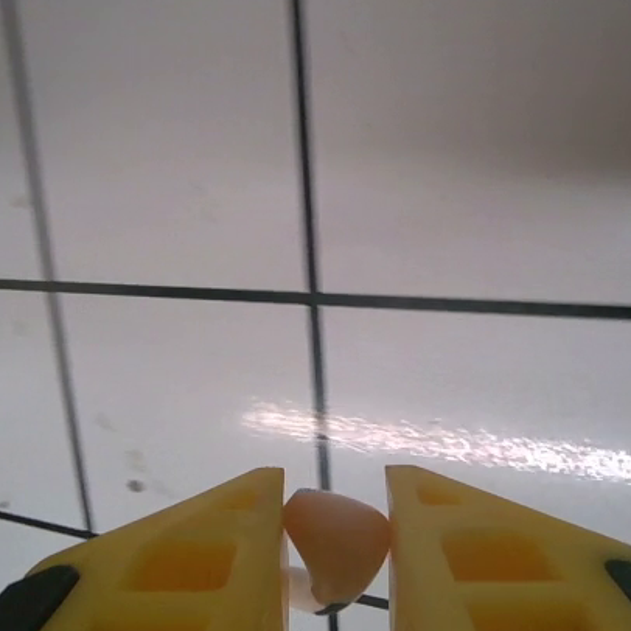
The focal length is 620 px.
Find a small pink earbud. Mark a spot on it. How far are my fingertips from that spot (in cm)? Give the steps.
Where the fingertips would meet: at (336, 501), depth ≈ 9.3 cm
Small pink earbud: at (338, 540), depth ≈ 8.6 cm
Forward = object depth - fingertip depth = 8.6 - 9.3 = -0.7 cm
Right of the fingertips ≈ 0.0 cm
Down from the fingertips ≈ 0.3 cm
Total distance = √(forward² + right² + down²) = √((-0.7)² + 0.0² + 0.3²) = 0.8 cm
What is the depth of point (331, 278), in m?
0.176
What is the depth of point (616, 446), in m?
0.158
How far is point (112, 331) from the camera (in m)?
0.210
